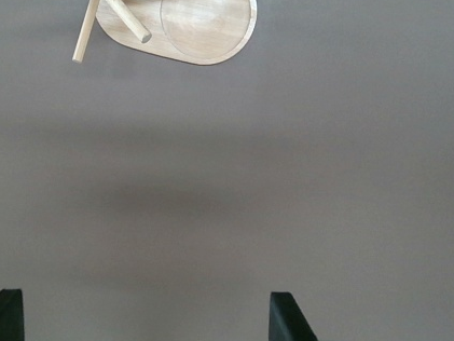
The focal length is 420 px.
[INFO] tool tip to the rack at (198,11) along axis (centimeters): 39.5
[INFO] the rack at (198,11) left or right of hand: right
